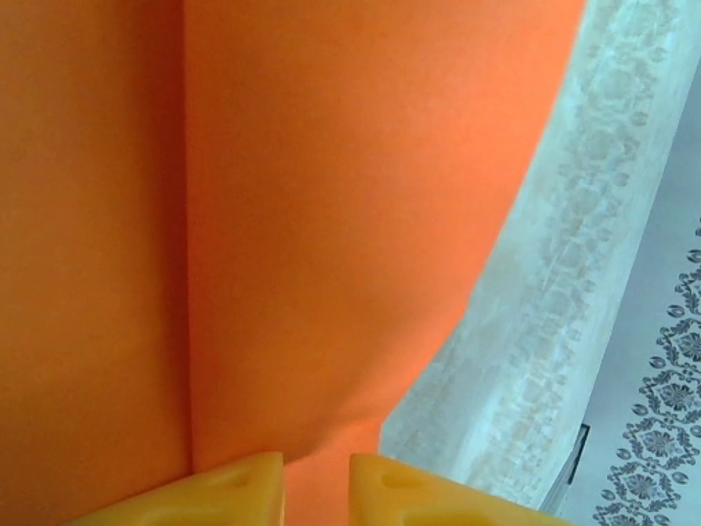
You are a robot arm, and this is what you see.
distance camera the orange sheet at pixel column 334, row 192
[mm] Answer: 83 mm or so.
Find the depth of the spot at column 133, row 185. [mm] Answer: Roughly 59 mm.
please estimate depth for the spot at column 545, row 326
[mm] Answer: The camera is 266 mm from the spot at column 545, row 326.
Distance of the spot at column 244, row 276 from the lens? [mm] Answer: Roughly 75 mm.
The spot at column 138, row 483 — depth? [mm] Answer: The depth is 71 mm.
